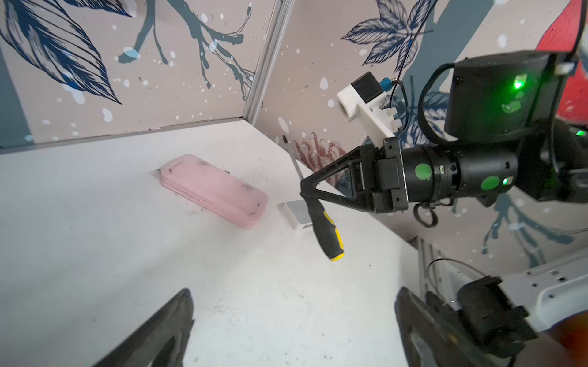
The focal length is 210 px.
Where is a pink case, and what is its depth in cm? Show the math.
Pixel: (190, 176)
Endpoints: (167, 164), (262, 214)
Apparent span = sqrt((262 - 167)**2 + (214 - 164)**2) = 107 px
Real span ~ 20.5 cm
Distance = focal length * real span / apparent span = 210 * 20.5 / 107 = 40.2 cm
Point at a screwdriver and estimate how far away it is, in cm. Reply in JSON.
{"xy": [325, 230], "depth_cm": 22.4}
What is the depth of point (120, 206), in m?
0.328
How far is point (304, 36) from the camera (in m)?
0.646
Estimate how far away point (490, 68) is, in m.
0.161
